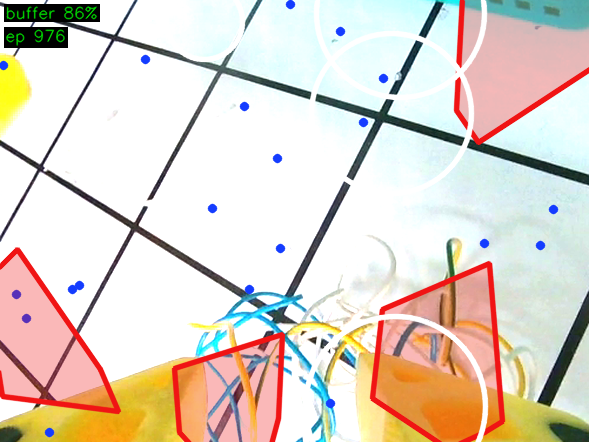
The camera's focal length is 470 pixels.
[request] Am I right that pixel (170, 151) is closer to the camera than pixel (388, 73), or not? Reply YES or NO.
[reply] NO
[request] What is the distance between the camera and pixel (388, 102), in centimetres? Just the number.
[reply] 21.1
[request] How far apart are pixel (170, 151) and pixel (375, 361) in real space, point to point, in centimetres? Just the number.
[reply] 19.9
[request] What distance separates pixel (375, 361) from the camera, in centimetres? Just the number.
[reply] 8.5
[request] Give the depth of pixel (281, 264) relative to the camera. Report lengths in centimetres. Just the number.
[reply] 21.0
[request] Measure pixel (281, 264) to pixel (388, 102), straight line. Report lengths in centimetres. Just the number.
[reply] 8.8
